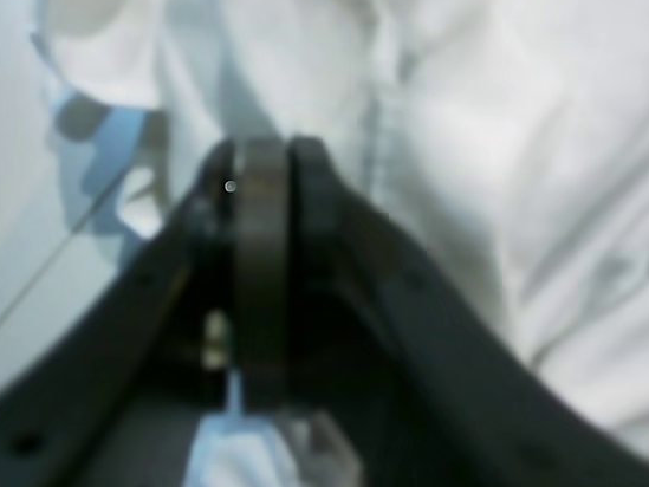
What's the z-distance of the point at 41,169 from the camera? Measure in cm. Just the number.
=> 21.8
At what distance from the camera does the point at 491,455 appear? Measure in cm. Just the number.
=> 5.9
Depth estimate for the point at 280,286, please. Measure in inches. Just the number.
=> 3.8
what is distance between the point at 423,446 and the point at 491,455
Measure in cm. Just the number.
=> 1.1
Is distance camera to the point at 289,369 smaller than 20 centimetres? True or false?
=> True
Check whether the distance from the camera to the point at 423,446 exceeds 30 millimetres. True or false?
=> True
